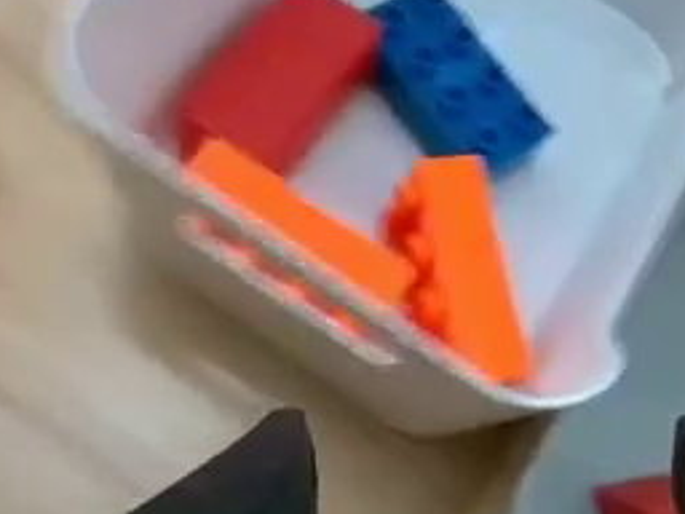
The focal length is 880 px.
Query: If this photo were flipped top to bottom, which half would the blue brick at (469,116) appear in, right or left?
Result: right
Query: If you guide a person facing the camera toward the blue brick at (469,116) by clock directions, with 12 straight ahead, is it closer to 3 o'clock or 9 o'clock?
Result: 9 o'clock
